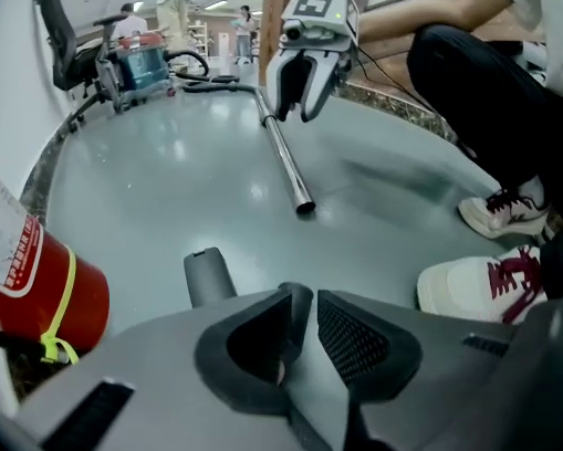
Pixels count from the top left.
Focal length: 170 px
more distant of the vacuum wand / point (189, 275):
The vacuum wand.
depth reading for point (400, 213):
26.8cm.
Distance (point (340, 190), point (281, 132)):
28.4cm.
